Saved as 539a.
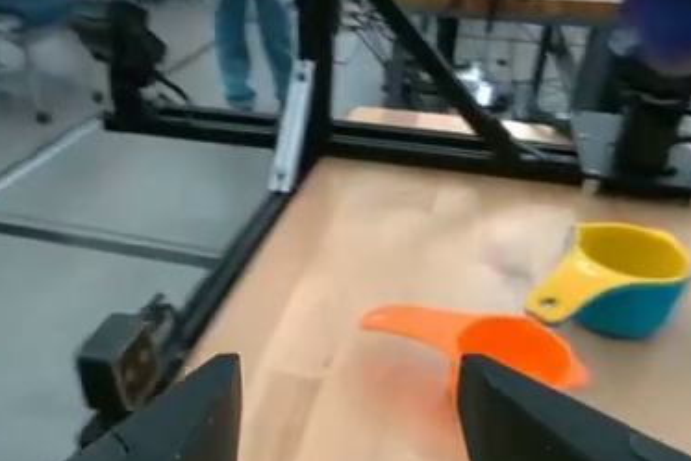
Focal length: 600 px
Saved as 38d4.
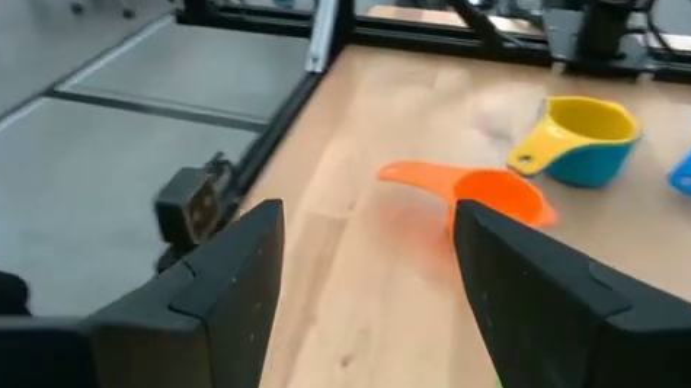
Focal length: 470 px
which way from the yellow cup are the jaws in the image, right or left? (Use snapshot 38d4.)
Left
